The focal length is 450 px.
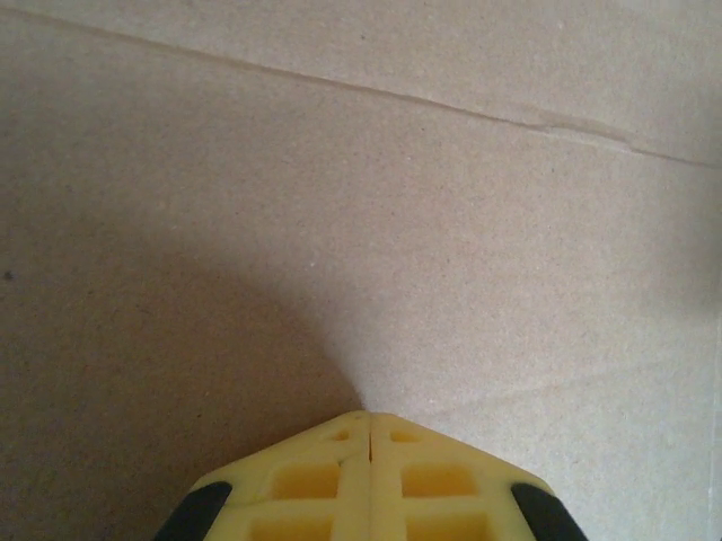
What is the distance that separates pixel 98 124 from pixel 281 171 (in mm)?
30

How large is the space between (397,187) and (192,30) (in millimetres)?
48

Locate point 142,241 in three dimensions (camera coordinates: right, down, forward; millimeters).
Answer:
(-35, -5, 73)

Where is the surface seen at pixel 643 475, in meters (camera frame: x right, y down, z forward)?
(0.102, 0.072, 0.158)

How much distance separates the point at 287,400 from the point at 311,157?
4.8 centimetres

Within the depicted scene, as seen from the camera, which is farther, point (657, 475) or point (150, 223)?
point (657, 475)

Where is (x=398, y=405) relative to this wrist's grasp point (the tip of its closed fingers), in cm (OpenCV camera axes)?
(0.8, -0.4, 0.8)

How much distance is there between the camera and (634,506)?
0.512 feet

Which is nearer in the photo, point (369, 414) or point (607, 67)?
point (369, 414)

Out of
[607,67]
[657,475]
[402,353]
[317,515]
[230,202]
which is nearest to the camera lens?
[317,515]

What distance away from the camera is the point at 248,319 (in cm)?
8.3

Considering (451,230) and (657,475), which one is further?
(657,475)

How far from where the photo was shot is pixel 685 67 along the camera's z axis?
0.15m

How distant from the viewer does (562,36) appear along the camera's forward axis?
0.400 feet

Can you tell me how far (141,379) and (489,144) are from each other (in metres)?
0.09

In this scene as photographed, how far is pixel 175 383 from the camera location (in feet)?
0.25

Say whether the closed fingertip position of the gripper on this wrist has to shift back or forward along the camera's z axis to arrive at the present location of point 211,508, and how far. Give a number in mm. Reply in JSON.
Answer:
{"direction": "back", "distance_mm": 36}

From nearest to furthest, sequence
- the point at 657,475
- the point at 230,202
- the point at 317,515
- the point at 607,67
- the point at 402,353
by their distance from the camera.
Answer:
1. the point at 317,515
2. the point at 230,202
3. the point at 402,353
4. the point at 607,67
5. the point at 657,475

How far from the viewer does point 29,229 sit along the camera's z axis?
6.5 cm

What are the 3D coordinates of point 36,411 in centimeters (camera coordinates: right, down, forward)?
(-4.9, 2.1, 6.7)

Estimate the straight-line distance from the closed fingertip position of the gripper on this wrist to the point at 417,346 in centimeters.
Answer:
2.3

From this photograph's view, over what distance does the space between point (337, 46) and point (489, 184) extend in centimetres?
4.9

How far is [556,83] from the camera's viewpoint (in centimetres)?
12.2

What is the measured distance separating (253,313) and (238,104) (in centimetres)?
3.8

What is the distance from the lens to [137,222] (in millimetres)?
72

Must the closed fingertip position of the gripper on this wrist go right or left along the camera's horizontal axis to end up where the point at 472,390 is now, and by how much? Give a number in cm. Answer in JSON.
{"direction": "right", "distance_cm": 2.7}

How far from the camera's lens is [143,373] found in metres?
0.07
